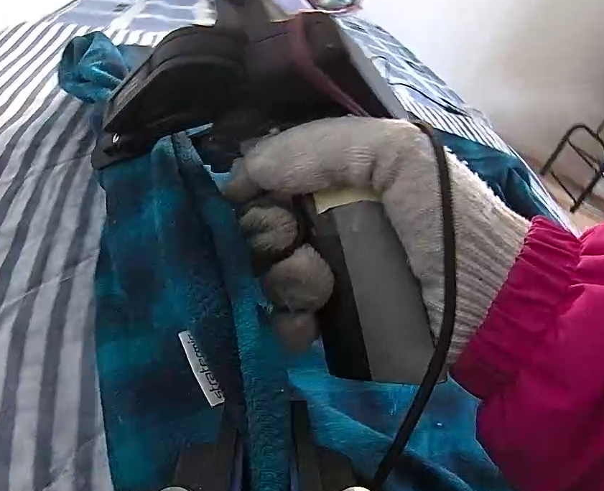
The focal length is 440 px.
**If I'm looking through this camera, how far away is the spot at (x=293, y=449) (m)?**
Depth: 0.093 m.

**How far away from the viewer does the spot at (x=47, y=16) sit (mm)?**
Its depth is about 708 mm.

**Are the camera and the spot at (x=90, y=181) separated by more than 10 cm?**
Yes.

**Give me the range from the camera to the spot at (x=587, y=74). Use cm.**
Maybe 215.9 cm.

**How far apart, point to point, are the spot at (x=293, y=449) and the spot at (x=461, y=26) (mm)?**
About 2386 mm apart.

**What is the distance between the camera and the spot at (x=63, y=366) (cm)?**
It's about 20.7 cm away.

